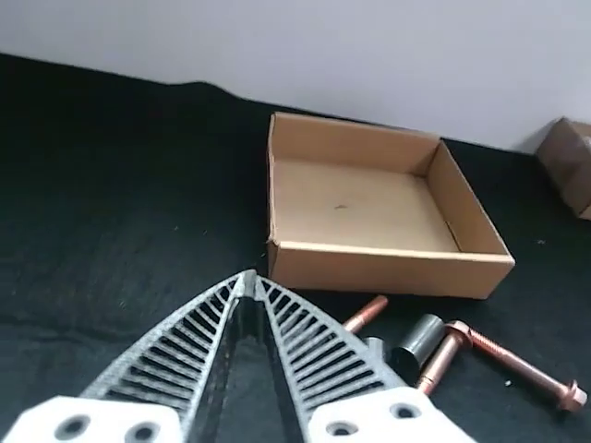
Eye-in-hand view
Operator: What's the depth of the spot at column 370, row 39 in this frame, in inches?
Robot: 18.5 inches from the camera.
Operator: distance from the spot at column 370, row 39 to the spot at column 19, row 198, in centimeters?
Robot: 37.9 centimeters or so.
